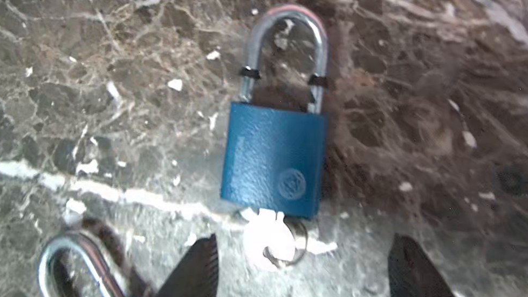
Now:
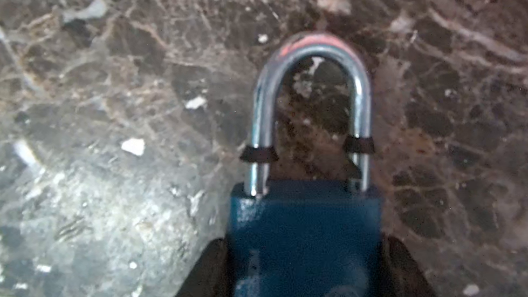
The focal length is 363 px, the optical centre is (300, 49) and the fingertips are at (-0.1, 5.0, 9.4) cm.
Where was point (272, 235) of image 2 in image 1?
[251, 128]
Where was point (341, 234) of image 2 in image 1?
[295, 133]
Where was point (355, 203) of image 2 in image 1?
[309, 114]
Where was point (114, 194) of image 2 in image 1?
[163, 115]
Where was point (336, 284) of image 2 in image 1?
[290, 167]
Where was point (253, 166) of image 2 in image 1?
[243, 78]
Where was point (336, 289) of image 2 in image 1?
[289, 171]
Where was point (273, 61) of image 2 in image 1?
[259, 22]
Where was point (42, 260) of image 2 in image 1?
[121, 158]
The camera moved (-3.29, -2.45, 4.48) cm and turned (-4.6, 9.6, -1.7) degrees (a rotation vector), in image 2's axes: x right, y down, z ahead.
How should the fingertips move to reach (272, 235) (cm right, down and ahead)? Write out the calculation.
Same point in image 1: (251, 128)
Lens distortion: small
Without the rotation = (251, 128) rotated by (4.6, -9.6, 1.7) degrees = (186, 98)
Shift in y = 98 - 235 = -137 px
Pixels from centre = 98 - 49 = 49 px
Depth = (focal length * move down - pixels from centre * move ahead) / shift = (363 * (-2.45) - 49 * 4.48) / (-137) = (-889.35 - 219.52) / (-137) = -1108.87 / (-137) = 8.1 cm
Right of the camera ≈ -0.6 cm
Down from the camera ≈ 3.9 cm
From the fingertips = (right, down, depth) - fingertips = (-0.6, 3.9, 8.1) - (-0.1, 5.0, 9.4) = (-0.5, -1.1, -1.3) cm
If I closed now, would that point be between the fingertips? maybe
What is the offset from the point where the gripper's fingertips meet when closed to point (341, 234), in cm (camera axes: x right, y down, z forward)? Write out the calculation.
Same point in image 1: (295, 133)
Lens distortion: small
Without the rotation = (295, 133) rotated by (4.6, -9.6, 1.7) degrees = (232, 103)
Shift in y = 103 - 234 = -131 px
Pixels from centre = 103 - 49 = 54 px
Depth = (focal length * move down - pixels from centre * move ahead) / shift = (363 * (-2.45) - 54 * 4.48) / (-131) = (-889.35 - 241.92) / (-131) = -1131.27 / (-131) = 8.6 cm
Right of the camera ≈ 1.0 cm
Down from the camera ≈ 4.1 cm
From the fingertips = (right, down, depth) - fingertips = (1.0, 4.1, 8.6) - (-0.1, 5.0, 9.4) = (1.1, -0.9, -0.8) cm
If I closed now, would that point be between the fingertips? maybe
